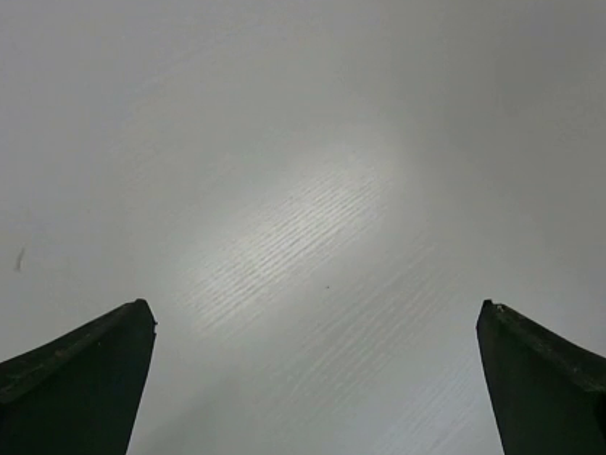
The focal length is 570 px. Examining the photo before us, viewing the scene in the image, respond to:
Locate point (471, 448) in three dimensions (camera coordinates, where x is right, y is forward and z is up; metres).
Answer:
(0.125, 0.405, -0.163)

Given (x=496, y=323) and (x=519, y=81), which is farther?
(x=519, y=81)

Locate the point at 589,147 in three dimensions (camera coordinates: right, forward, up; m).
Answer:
(0.258, 0.497, 0.073)

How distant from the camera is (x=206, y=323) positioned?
0.374 m

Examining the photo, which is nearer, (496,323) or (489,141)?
(496,323)

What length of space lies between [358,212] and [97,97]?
0.195 metres

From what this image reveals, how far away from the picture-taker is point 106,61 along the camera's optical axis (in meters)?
0.392

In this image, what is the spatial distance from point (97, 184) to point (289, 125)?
13.8cm

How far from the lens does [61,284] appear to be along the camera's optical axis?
1.166ft

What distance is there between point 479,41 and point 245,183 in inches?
9.74

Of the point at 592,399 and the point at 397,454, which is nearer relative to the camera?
the point at 592,399

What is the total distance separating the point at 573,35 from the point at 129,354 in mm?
527

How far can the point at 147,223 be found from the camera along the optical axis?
377 mm

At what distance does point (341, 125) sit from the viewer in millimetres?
432

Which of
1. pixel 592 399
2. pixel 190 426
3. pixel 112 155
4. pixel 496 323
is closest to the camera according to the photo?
pixel 592 399

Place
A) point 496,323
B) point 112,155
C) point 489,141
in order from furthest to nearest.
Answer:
point 489,141, point 112,155, point 496,323

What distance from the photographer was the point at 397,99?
450 millimetres

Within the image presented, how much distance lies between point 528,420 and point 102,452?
0.088 metres

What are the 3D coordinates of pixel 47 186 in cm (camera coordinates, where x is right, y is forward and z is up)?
(-15.9, 36.5, 2.6)

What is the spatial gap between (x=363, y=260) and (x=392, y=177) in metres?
0.070

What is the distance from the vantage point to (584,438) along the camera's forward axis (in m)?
0.083

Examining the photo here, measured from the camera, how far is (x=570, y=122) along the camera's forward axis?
49.7 centimetres

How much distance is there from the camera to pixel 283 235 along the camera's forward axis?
40.1 cm
